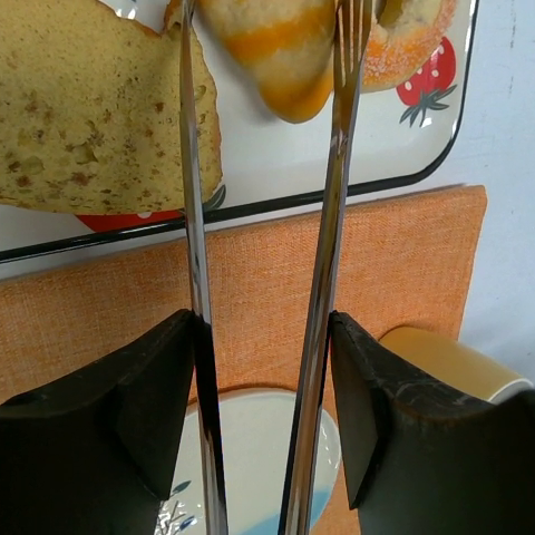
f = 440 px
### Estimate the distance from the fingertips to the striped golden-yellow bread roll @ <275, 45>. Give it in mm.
I'd put it at 121 mm.

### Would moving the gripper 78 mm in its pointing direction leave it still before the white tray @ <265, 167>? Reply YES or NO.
YES

